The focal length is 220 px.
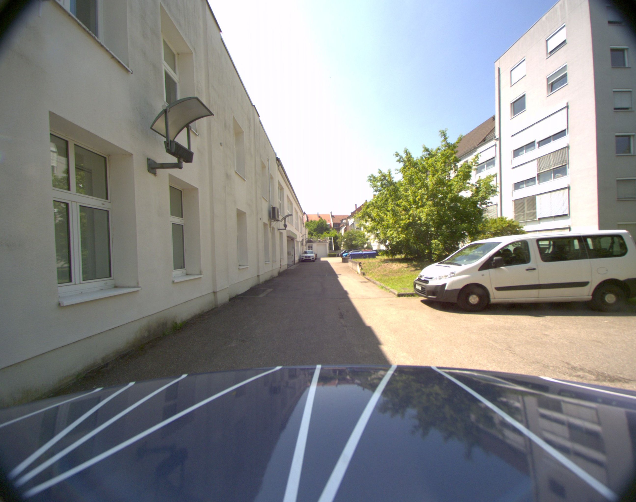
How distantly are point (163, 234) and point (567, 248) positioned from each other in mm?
10677

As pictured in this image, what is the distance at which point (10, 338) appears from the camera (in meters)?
2.25

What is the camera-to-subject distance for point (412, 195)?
1344cm

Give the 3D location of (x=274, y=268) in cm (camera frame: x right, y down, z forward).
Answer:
(-296, 99, 1479)

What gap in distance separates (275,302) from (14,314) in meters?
5.78

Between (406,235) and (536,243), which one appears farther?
(406,235)

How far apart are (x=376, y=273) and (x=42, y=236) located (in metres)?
13.0

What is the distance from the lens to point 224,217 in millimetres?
7152

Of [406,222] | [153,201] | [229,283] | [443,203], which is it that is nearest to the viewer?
[153,201]

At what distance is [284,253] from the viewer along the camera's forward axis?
1949cm

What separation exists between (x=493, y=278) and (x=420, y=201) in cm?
1084

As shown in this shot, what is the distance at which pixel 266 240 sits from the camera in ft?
44.0

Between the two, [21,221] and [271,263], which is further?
[271,263]

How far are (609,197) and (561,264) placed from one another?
1779 cm

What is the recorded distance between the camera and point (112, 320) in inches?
132

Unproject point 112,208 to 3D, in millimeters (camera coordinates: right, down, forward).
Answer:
(-3403, -741, 3680)

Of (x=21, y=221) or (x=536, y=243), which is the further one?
(x=536, y=243)

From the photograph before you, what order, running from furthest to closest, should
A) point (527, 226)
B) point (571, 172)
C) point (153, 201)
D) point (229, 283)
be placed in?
point (527, 226)
point (571, 172)
point (229, 283)
point (153, 201)

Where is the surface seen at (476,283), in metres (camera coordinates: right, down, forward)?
(3.75, 0.71, 5.31)

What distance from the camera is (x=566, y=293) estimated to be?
5.17m

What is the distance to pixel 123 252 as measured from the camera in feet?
12.1

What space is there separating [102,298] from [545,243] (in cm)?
914

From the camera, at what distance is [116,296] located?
12.2ft
